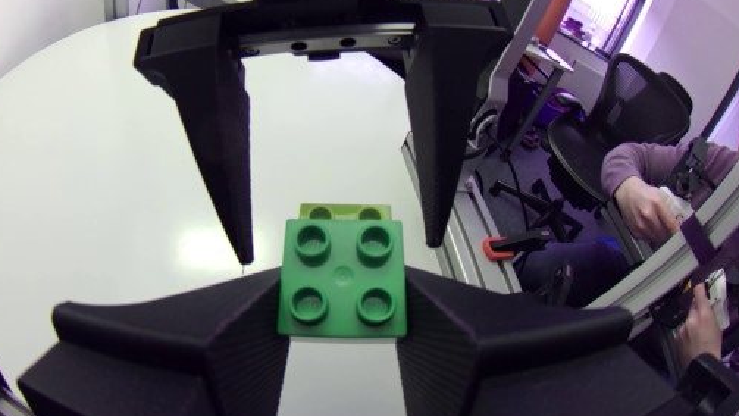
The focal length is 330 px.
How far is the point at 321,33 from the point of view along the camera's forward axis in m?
0.12

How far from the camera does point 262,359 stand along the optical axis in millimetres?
70

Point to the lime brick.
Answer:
[348, 213]

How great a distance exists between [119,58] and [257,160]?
41.5 cm

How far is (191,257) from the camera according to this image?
305 millimetres

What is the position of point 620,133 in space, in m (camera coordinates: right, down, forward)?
(1.198, -0.317, 1.218)

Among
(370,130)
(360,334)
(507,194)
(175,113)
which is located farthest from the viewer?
(507,194)

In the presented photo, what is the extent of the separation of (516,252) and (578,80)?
2840mm

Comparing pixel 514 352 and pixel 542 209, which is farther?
pixel 542 209

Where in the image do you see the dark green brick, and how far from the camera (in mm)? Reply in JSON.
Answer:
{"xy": [343, 274], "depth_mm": 88}

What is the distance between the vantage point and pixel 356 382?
11.08 inches

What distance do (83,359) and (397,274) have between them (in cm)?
7.6

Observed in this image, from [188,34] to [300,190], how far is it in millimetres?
314

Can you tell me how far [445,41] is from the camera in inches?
4.07

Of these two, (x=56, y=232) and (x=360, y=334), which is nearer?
(x=360, y=334)

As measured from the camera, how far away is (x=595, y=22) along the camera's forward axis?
7.284 feet

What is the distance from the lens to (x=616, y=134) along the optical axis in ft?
4.06

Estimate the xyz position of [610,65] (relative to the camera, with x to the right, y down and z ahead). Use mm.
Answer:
(1195, -648, 1199)

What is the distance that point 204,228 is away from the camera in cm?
33.0
